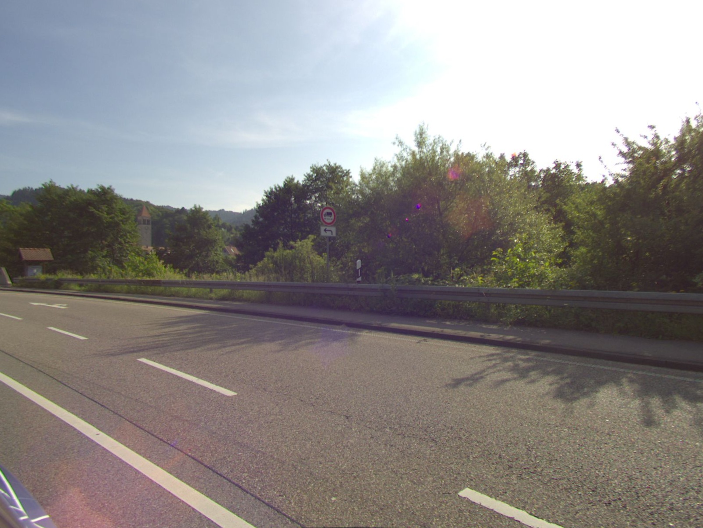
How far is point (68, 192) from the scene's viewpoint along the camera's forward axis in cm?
5054

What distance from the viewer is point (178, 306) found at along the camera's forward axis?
51.4 feet

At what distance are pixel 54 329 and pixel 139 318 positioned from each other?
85.6 inches

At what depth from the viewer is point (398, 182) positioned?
15152 mm

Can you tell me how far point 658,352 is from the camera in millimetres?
6141

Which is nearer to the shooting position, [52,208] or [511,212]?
[511,212]

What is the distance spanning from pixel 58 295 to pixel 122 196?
28269 millimetres

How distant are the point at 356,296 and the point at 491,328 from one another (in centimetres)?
428

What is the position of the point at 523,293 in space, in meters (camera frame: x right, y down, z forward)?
(3.41, 0.57, 8.71)

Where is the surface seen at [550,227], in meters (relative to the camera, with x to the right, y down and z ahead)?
(7.24, -1.27, 15.92)

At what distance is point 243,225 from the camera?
132 ft

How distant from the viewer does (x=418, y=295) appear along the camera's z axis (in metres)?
10.6

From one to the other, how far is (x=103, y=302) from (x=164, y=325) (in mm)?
10436

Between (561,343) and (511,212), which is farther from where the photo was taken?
(511,212)

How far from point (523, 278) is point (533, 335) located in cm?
316

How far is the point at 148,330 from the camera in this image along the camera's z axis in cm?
1028

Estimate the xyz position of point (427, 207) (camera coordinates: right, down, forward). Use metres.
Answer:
(2.70, -1.96, 15.61)

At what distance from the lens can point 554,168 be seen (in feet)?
115

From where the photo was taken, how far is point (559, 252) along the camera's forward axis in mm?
14790

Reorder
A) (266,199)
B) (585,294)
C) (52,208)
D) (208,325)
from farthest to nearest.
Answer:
(52,208) > (266,199) > (208,325) > (585,294)

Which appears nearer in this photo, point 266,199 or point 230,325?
point 230,325

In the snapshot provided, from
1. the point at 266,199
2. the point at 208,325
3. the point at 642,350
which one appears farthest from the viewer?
the point at 266,199

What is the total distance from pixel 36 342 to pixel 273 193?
3487cm
